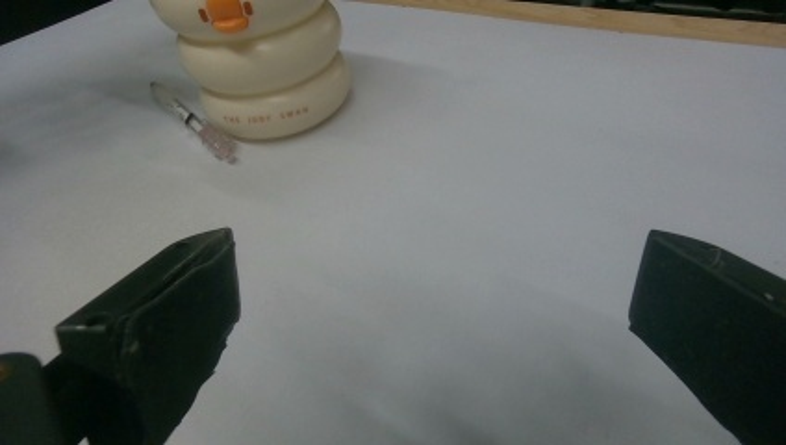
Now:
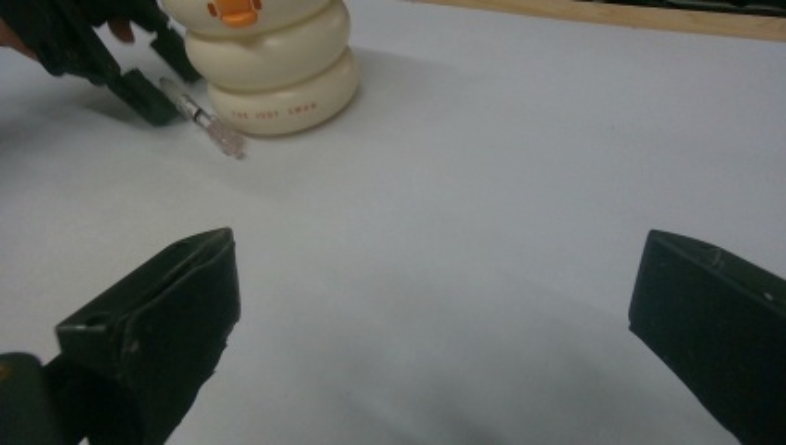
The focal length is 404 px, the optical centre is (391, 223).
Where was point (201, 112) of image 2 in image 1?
[192, 116]
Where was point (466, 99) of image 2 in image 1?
[456, 102]
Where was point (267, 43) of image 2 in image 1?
[259, 48]
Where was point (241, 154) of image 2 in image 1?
[234, 158]
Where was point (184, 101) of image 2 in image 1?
[175, 105]
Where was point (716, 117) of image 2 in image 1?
[700, 119]
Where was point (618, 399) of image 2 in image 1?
[607, 397]
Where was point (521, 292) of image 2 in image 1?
[512, 292]
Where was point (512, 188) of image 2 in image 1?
[502, 190]
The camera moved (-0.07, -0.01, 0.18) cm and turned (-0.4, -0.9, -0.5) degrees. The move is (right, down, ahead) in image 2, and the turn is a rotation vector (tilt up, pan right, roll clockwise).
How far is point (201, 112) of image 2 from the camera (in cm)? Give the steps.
Match in image 1: (192, 116)
Lens distortion: small
With the camera's turn undone = (192, 116) rotated by (0.4, 0.9, 0.5) degrees = (200, 112)
Shift in x = 200 - 201 = -1 px, too small to triangulate
Depth by eye ~ 28.1 cm
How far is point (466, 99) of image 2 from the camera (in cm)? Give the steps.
Match in image 1: (456, 102)
Lens distortion: small
With the camera's turn undone = (456, 102) rotated by (0.4, 0.9, 0.5) degrees = (464, 99)
Shift in x = 464 - 466 = -2 px, too small to triangulate
Depth by eye ~ 27.2 cm
